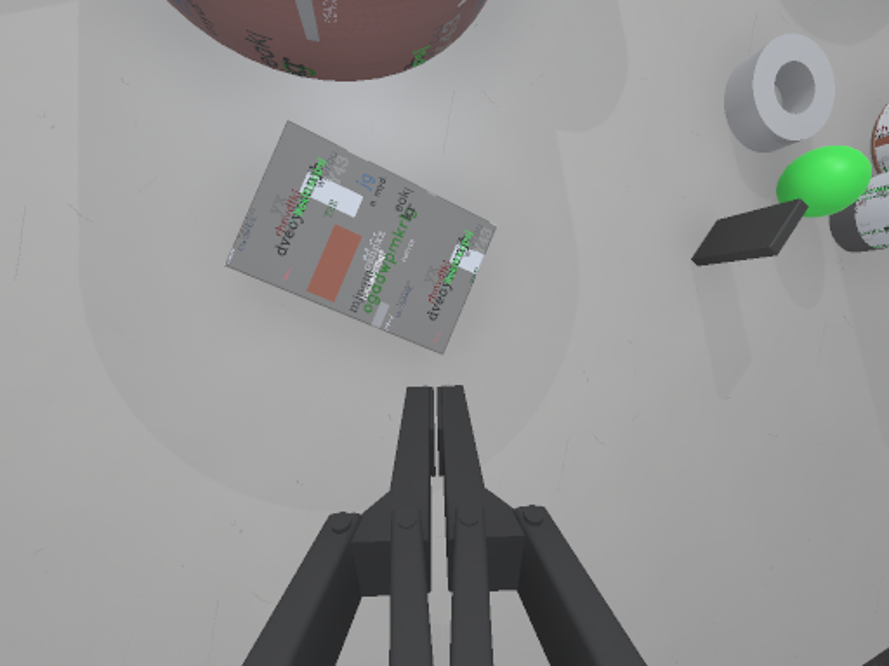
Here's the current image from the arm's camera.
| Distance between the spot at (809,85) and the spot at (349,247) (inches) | 12.2 |
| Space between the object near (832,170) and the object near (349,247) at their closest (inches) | 7.9 |
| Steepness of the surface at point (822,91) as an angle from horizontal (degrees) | 2 |
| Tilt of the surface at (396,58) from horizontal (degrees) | 87 |
